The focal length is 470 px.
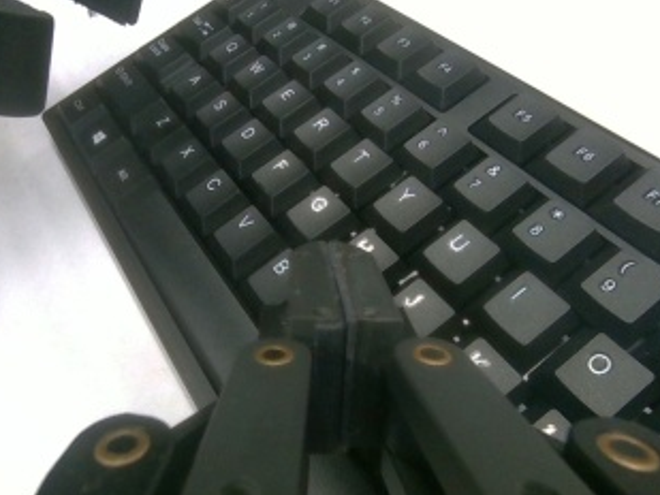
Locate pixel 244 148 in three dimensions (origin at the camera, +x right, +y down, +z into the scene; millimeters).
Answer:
(-27, -31, 144)

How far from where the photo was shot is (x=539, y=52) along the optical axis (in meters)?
0.18

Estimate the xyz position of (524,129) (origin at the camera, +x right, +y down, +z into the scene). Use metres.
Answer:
(0.052, -0.032, 0.130)

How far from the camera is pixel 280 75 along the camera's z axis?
15.8 centimetres

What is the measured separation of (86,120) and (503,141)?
14.4 centimetres

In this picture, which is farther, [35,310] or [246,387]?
[35,310]

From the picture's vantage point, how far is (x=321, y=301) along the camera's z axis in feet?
0.26

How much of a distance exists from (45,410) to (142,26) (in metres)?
0.18

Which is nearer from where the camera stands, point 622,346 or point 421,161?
point 622,346

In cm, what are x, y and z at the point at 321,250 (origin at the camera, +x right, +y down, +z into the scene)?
(-0.2, 0.1, 9.6)

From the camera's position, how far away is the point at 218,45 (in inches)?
6.79

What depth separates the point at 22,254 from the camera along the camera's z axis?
0.528 ft

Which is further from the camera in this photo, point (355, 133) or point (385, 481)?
point (355, 133)

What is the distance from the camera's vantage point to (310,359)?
0.07 metres

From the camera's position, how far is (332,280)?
3.42 inches

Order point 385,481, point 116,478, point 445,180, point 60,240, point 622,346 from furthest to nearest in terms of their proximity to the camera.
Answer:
point 60,240
point 445,180
point 622,346
point 385,481
point 116,478

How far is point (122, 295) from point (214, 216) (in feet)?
0.14

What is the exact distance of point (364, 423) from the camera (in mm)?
78

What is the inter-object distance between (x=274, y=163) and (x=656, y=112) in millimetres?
122

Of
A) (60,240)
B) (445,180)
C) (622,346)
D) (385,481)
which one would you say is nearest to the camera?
(385,481)

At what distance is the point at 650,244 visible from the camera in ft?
0.37

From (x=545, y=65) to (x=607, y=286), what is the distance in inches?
3.97
